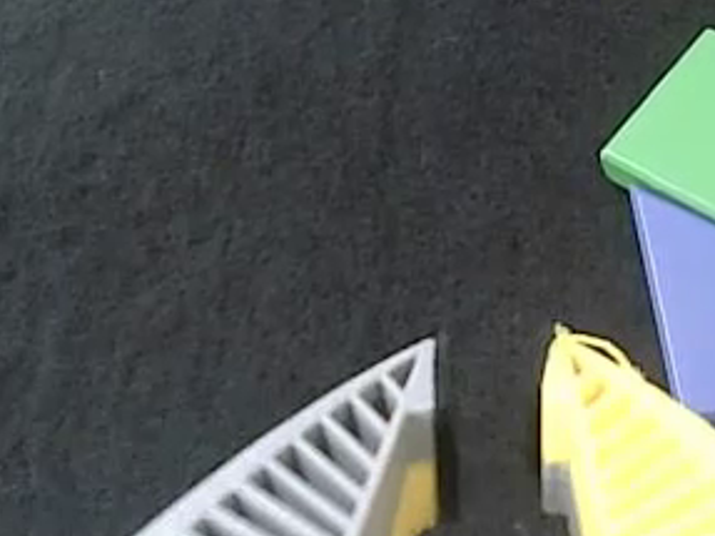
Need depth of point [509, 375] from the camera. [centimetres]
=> Approx. 20.4 cm.
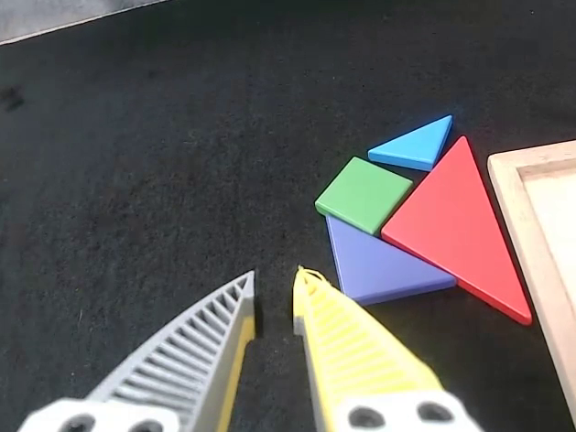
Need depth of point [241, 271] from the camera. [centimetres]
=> Approx. 21.3 cm.
